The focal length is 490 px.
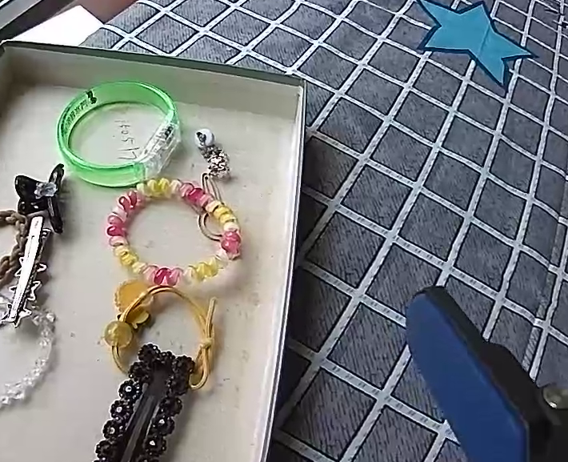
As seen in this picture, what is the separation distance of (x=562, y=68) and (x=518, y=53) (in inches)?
2.16

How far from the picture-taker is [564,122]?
36.8 centimetres

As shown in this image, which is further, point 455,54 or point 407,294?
point 455,54

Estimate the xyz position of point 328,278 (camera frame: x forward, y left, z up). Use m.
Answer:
(0.269, -0.025, -0.026)

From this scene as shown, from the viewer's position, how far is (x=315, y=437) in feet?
0.738

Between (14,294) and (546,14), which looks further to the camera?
(546,14)

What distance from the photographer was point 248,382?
0.232m

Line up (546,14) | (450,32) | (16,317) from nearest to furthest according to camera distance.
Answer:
1. (16,317)
2. (450,32)
3. (546,14)

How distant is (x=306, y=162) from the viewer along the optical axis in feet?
1.007

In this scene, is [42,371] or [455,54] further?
[455,54]

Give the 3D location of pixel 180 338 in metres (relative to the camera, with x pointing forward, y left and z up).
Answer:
(0.235, 0.049, -0.054)

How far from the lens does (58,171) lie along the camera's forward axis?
0.256m

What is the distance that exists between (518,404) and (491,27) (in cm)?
44.5

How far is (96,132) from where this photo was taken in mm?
289

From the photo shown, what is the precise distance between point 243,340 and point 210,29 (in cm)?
24.6

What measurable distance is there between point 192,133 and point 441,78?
0.207 meters

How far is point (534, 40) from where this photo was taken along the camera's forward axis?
1.403ft

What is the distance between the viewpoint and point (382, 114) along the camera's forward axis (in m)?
0.338

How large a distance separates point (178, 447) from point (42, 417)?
0.214 feet

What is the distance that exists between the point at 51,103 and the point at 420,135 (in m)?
0.256

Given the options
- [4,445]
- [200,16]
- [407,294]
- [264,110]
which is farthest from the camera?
[200,16]

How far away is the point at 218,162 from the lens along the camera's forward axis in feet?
0.938

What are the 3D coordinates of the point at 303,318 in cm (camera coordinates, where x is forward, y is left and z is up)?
(25.5, -1.1, -4.6)
